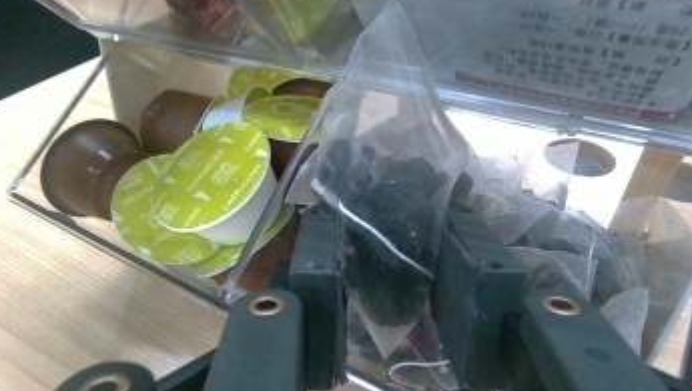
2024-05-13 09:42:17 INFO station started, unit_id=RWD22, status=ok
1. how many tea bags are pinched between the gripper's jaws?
just one
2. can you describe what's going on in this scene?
a dark gripper is holding a see-through mesh bag with dark leafy bits inside, above a clear plastic organizer. the organizer has green-lidded and brown capsules on the left and more mesh bags on the right. it all sits on a light wood surface.
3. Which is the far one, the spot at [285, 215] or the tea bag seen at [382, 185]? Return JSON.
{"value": "spot at [285, 215]"}
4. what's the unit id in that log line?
RWD22
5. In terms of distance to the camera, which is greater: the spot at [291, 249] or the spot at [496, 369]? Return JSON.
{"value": "spot at [291, 249]"}
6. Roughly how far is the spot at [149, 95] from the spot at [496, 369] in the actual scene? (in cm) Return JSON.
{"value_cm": 22.5}
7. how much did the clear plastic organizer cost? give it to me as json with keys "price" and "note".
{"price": null, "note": "can't tell the price from a photo"}
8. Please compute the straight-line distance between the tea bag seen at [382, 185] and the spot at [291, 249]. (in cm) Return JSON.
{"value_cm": 9.8}
